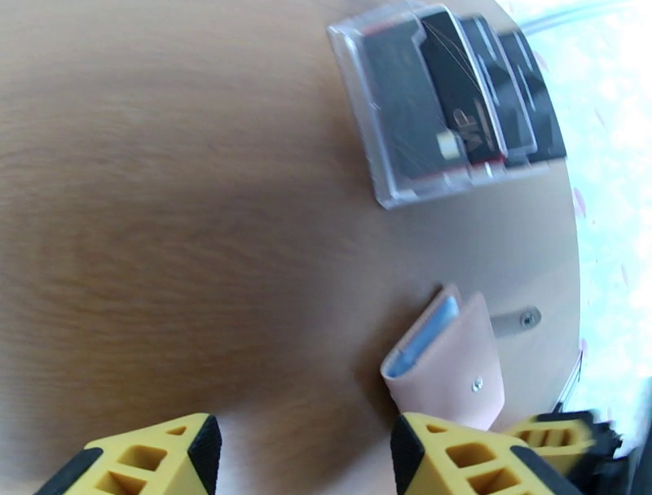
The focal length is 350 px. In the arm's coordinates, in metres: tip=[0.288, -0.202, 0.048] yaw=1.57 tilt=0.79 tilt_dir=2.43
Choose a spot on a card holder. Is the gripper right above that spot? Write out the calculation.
Card holder: pixel (456, 366)
Spot straight below the gripper: (259, 390)
Gap right in the image ≈ 0.107 m
Gap up in the image ≈ -0.004 m
Image right, in the arm's axes = (cos(yaw), sin(yaw)) = (cos(1.57), sin(1.57)) = (0.001, 1.000)
Image up, in the arm's axes = (-sin(yaw), cos(yaw)) = (-1.000, 0.001)
Move = gap right * image right + gap up * image up = 0.107 * (0.001, 1.000) + (-0.004) * (-1.000, 0.001) = (0.004, 0.107) m
Goal = tip + move = (0.288, -0.202) + (0.004, 0.107) = (0.292, -0.095) m
Length of the move = sqrt(0.004^2 + 0.107^2) = 0.107 m
Lined up (within 0.02 m)? 0.107 >= 0.02, so no
